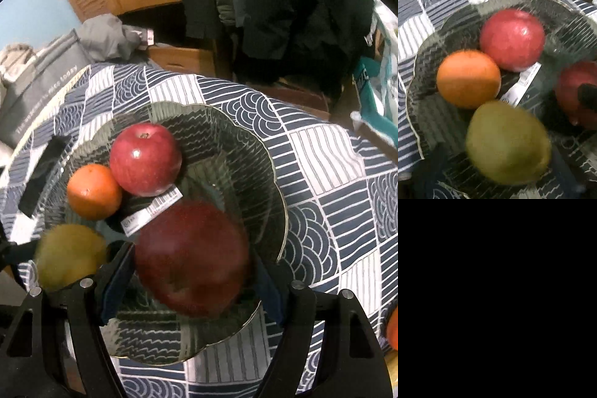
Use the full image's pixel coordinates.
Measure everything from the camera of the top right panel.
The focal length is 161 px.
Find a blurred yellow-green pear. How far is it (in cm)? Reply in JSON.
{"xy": [508, 142], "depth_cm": 8.5}
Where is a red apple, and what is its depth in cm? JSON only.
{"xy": [512, 39], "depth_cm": 14.3}
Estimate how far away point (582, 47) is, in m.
0.19
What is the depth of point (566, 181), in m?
0.07
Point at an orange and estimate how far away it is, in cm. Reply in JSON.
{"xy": [468, 79], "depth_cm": 13.5}
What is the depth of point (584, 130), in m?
0.17
